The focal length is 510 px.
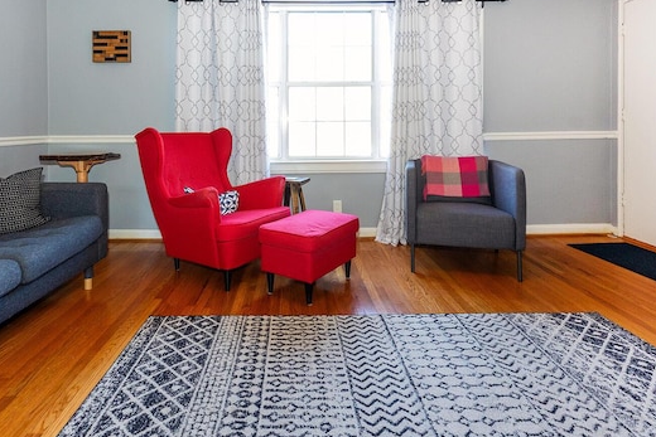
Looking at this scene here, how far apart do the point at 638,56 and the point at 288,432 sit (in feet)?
14.8

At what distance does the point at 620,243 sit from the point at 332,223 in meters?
2.89

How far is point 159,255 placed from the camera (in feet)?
13.8

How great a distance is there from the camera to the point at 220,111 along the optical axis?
4555mm

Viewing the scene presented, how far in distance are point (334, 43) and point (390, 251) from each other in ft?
6.64

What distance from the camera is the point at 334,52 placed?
15.8ft

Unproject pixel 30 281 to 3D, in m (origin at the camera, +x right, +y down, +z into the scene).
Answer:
(-1.41, 0.30, 2.37)

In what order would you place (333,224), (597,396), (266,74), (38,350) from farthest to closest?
(266,74) → (333,224) → (38,350) → (597,396)

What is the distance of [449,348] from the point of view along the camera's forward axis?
2367 millimetres

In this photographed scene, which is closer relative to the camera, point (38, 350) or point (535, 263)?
point (38, 350)

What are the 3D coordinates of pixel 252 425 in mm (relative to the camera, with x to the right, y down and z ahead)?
(-254, 698, 1704)

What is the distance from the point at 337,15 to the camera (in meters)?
4.78

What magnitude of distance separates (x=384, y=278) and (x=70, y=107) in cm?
327

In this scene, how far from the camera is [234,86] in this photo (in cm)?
457

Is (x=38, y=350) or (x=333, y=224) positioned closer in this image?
(x=38, y=350)

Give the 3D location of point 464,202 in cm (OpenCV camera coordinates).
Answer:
(106, -13, 400)

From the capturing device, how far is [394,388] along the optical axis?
1975 mm

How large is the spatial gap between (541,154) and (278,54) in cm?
265

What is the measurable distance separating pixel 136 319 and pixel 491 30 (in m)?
3.97

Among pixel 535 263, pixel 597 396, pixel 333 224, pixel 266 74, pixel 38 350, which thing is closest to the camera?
pixel 597 396

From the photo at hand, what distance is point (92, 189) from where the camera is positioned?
324 cm

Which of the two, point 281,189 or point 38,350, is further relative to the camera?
point 281,189

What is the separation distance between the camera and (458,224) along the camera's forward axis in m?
3.59
